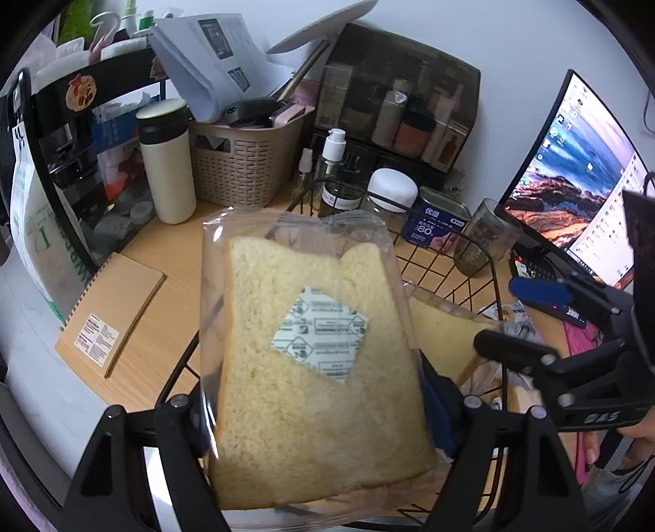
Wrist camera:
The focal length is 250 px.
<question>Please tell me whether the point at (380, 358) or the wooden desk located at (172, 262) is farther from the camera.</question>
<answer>The wooden desk located at (172, 262)</answer>
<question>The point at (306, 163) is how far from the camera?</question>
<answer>35.6 centimeters</answer>
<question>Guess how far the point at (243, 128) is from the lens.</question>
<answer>25.4 centimeters</answer>
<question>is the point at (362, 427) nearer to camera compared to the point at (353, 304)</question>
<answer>Yes</answer>
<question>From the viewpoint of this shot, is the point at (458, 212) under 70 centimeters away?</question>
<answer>Yes</answer>
